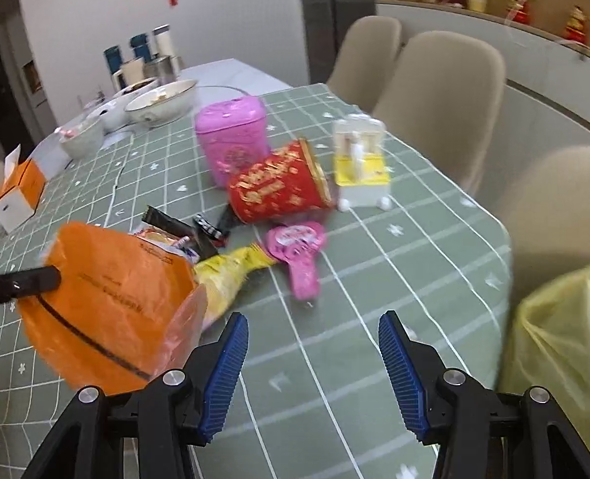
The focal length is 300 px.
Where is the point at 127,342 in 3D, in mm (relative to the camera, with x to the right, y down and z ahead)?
(-105, 63, 161)

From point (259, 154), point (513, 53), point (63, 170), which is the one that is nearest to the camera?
point (259, 154)

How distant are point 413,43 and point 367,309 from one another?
2.985 feet

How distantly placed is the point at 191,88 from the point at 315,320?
55.6cm

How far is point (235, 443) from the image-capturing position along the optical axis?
167 mm

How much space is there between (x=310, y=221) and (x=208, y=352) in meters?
0.204

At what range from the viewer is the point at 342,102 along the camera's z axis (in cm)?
53.3

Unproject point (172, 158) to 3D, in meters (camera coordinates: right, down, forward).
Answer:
(-0.201, -0.132, 0.456)

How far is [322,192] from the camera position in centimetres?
27.2

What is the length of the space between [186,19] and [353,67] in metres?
1.182

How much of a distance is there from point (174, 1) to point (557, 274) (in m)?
2.142

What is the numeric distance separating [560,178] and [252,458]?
1.187ft

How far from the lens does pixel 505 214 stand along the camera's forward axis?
267 millimetres

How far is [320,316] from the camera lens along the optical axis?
0.756ft

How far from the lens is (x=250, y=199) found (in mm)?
278

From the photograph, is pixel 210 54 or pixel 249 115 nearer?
pixel 249 115

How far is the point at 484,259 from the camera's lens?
243mm

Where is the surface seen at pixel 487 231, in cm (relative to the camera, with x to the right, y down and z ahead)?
(19.6, -0.9, 26.5)

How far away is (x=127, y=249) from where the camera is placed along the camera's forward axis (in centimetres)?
19.0

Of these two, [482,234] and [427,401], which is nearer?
[427,401]

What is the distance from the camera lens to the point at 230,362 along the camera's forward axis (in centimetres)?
9.4

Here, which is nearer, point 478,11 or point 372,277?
point 372,277

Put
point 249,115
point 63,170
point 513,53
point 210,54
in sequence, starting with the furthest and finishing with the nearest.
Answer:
point 210,54 → point 513,53 → point 63,170 → point 249,115
